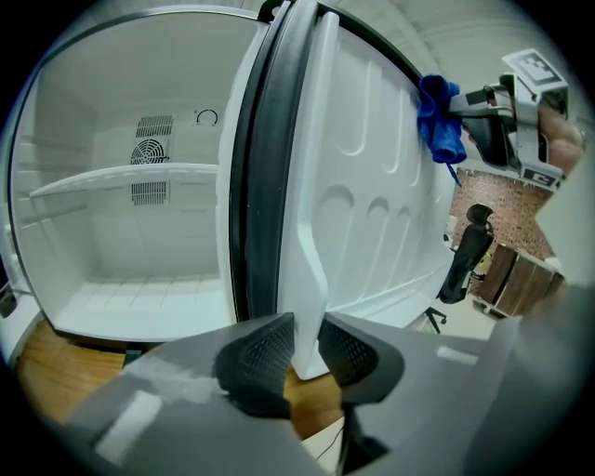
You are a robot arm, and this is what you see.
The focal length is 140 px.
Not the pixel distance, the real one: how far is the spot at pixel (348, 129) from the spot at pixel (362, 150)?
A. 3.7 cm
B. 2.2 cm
B
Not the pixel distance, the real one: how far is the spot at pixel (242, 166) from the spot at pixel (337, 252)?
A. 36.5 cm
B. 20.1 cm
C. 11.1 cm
C
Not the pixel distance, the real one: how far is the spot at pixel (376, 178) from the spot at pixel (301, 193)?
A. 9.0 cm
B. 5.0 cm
A
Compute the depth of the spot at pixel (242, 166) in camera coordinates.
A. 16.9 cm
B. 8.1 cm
B
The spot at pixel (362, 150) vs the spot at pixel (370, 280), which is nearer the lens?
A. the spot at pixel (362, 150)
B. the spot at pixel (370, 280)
A
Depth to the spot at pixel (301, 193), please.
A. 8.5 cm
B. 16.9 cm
A
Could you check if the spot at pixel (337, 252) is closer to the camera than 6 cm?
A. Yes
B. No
B
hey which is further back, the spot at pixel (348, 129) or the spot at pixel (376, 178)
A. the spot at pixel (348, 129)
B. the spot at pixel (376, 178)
B
